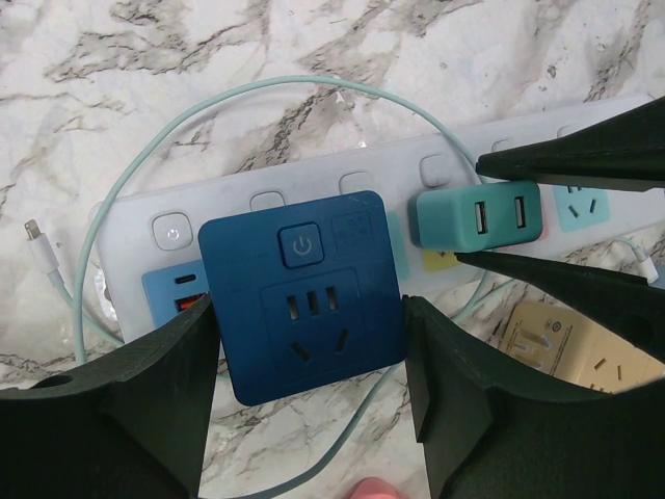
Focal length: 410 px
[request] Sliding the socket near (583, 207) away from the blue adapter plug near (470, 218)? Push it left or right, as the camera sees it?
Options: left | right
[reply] right
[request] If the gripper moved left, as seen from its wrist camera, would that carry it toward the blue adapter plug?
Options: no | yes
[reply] no
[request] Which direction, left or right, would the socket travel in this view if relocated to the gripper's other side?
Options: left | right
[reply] left
